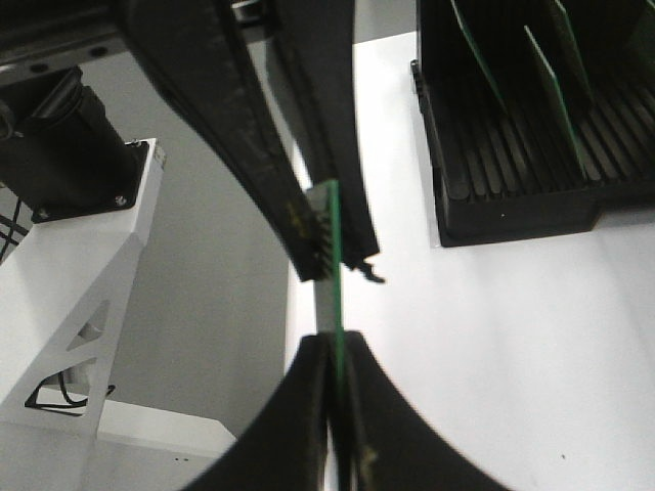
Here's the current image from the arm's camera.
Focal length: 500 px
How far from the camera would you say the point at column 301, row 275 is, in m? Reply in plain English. Seen from the camera, the point at column 301, row 275 lies at a depth of 0.120 m.
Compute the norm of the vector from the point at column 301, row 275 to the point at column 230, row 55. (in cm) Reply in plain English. Measured in 3D, the distance from the point at column 301, row 275 to the point at column 230, row 55 is 5.1 cm.
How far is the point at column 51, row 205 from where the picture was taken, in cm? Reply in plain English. From the viewpoint of this photo, the point at column 51, row 205 is 42.7 cm away.
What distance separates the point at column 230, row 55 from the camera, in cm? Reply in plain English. The distance from the camera to the point at column 230, row 55 is 10.6 cm.
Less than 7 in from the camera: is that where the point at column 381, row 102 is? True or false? False.
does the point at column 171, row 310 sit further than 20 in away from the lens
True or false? True.
